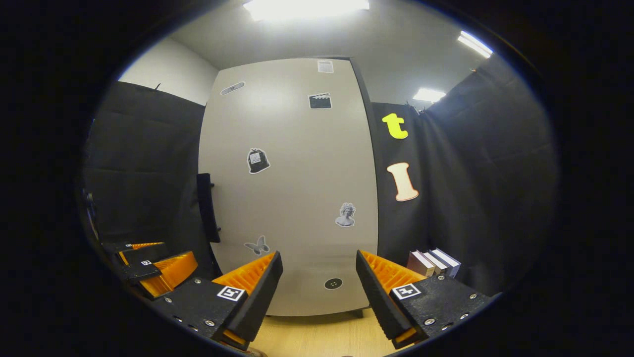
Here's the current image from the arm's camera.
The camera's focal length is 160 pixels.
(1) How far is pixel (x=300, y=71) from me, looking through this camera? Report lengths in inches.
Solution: 12.3
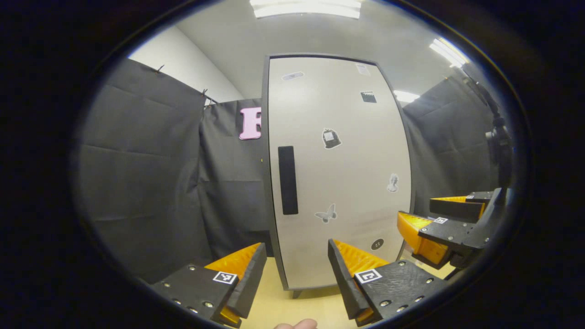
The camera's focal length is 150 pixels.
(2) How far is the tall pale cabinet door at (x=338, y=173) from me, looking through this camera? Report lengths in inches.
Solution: 12.0
